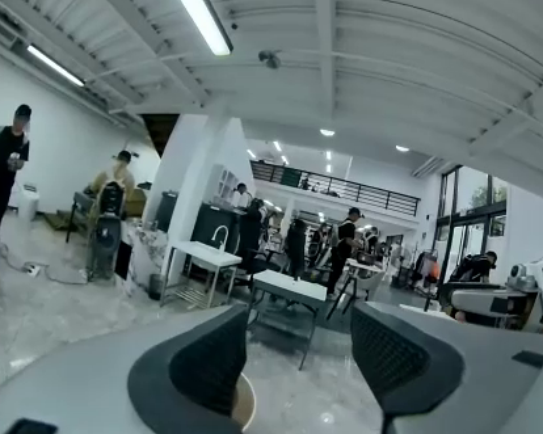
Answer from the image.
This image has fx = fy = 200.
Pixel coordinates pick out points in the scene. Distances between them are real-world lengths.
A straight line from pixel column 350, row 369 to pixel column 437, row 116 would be 9.9 ft long.
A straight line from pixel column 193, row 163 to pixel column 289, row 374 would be 8.9 ft long.
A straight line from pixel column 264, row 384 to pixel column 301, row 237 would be 5.1 ft long.
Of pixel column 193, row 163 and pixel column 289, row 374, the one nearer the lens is pixel column 289, row 374.
